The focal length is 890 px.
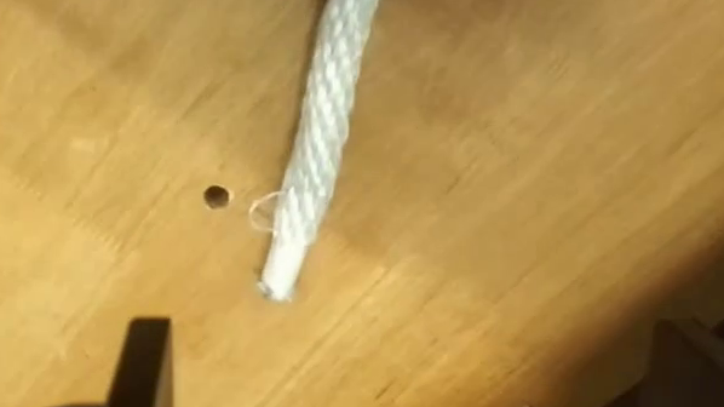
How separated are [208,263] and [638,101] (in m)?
0.164

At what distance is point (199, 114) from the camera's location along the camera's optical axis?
31.0cm

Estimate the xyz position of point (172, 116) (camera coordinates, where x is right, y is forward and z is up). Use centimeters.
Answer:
(-6.7, 31.0, 3.1)

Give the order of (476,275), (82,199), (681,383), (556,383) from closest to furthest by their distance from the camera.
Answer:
1. (681,383)
2. (82,199)
3. (476,275)
4. (556,383)

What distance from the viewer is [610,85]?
318 mm

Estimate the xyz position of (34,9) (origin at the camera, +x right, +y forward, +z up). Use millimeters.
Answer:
(-109, 289, 65)

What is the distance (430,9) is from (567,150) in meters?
0.072

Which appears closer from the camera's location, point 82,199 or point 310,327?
point 82,199

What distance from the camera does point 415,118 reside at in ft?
1.042

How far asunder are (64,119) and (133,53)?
0.116ft

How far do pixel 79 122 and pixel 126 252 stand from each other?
0.054 metres

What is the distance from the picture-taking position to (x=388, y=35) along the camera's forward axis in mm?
304

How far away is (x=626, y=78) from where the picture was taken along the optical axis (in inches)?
12.47

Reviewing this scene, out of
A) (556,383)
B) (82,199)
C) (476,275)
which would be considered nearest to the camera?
(82,199)

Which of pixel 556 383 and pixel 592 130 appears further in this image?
pixel 556 383

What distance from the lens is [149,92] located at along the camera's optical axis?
30.6 cm

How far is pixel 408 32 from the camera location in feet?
0.997

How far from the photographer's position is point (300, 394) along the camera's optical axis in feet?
1.208

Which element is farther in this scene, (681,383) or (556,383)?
(556,383)

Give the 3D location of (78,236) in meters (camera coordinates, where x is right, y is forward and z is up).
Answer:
(-0.108, 0.328, -0.012)

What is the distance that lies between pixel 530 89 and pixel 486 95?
0.049 feet

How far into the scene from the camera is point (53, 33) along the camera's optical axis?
29.4cm

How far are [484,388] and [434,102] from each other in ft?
0.420
